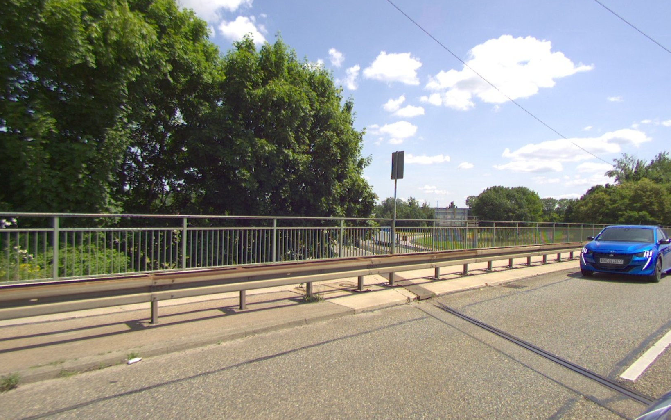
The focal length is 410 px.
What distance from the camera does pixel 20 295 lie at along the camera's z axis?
396cm

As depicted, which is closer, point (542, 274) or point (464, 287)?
point (464, 287)

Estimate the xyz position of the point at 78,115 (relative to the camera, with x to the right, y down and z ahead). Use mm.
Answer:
(-6548, -2313, 10128)

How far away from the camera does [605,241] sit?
37.1 feet

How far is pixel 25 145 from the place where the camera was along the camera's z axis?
885 centimetres

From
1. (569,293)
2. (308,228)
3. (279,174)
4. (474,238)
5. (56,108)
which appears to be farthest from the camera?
(474,238)

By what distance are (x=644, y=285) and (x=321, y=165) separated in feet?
29.1

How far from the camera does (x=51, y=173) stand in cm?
962

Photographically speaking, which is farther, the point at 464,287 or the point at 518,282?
the point at 518,282

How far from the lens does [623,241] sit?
1106 cm

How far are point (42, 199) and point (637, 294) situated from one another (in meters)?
14.7

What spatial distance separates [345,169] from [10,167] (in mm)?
9437

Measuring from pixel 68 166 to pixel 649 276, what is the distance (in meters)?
15.1

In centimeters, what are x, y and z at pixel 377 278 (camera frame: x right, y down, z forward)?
(94, 148, 919)

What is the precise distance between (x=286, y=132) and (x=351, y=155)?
506 centimetres

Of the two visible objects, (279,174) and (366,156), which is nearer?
(279,174)

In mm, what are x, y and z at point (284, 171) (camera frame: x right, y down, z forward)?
(-1619, -1169, 12781)

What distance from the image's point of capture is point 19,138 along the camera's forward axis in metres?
8.65

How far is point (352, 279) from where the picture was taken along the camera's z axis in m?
9.08

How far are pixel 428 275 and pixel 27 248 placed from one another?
8.59 m

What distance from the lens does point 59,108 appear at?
9695 millimetres

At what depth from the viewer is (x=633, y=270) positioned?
1067cm

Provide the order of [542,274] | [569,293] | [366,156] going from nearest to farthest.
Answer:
[569,293]
[542,274]
[366,156]
